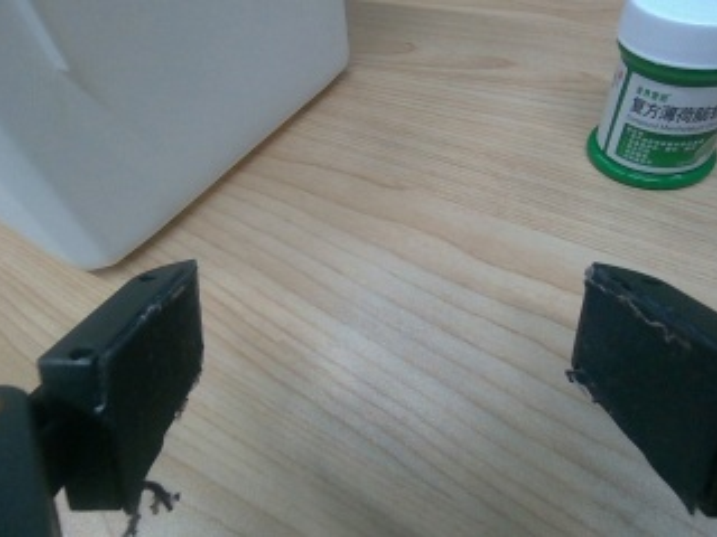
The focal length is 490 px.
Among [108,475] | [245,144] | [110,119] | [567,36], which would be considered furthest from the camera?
[567,36]

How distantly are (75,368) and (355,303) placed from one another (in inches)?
3.74

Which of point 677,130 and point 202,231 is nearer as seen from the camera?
point 677,130

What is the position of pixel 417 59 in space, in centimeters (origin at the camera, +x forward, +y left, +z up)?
(23.7, -2.9, 10.2)

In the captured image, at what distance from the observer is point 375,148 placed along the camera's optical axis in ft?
0.642

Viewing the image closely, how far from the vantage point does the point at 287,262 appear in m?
0.162

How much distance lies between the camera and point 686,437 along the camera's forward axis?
0.232 feet

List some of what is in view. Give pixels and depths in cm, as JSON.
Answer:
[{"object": "small green-and-white jar", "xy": [688, 95], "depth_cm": 13.8}]

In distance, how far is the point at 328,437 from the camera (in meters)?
0.123

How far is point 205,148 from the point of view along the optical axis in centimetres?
17.6

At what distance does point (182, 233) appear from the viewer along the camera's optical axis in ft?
0.585

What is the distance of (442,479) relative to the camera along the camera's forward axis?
0.371 ft

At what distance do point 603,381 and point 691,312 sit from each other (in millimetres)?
21

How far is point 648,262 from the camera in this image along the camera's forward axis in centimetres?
14.5

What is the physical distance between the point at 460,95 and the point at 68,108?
0.499 feet

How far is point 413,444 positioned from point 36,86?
13.1 cm

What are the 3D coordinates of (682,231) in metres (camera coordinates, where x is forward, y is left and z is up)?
(0.151, -0.098, 0.011)

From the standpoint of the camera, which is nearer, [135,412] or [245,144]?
[135,412]
